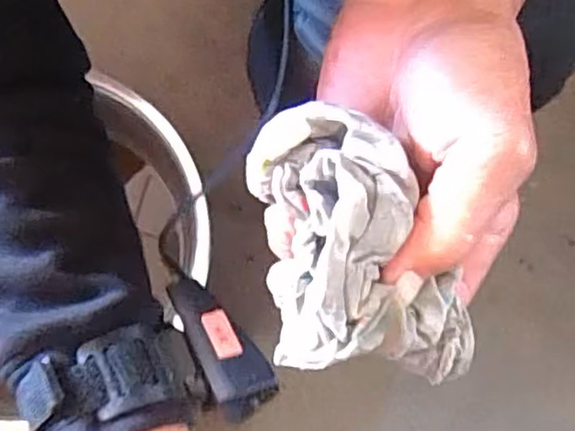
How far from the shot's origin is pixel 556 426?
2.503ft

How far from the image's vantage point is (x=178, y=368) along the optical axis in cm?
31.0

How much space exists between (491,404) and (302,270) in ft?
1.971

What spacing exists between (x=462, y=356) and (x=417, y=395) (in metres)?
0.543

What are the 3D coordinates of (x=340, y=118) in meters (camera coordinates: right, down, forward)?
(0.018, -0.033, 0.230)

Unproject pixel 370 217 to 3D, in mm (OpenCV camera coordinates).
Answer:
(27, 1, 218)

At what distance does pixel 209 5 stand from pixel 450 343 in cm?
69.1

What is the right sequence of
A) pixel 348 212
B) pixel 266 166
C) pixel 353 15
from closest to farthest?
pixel 348 212 → pixel 266 166 → pixel 353 15

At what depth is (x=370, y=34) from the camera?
0.258m

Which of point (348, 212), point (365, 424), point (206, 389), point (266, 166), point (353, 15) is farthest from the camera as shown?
point (365, 424)

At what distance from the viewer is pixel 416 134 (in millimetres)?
238

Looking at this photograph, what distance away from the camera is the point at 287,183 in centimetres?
24.1

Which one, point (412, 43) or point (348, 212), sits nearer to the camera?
point (348, 212)

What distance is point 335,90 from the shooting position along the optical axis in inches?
10.56

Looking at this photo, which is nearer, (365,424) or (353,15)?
(353,15)

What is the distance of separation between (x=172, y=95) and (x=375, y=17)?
1.994ft

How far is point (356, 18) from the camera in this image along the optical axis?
265 millimetres

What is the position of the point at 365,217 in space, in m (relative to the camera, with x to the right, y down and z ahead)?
(0.025, 0.001, 0.218)

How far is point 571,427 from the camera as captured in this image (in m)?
0.765

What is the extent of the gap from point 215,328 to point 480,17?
17.9 cm

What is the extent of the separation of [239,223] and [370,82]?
0.550 metres

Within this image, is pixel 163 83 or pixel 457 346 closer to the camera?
pixel 457 346

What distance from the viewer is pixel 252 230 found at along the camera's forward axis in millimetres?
789
